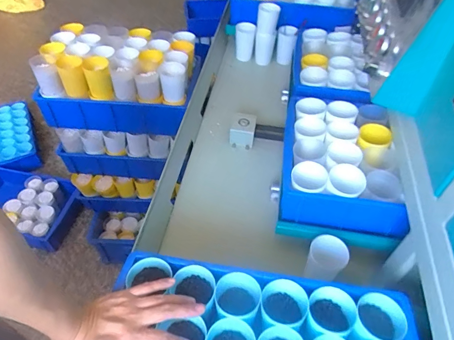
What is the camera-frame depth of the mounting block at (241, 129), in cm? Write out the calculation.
Edges: (245, 114), (239, 147)
Real span across the line of sight ≈ 8.5 cm
Span in pixels = √((245 - 239)² + (147 - 114)²) = 34 px
Focal length ≈ 340 px
Distance from the camera = focal length · real span / span in pixels = 340 · 8.5 / 34 = 85.0 cm
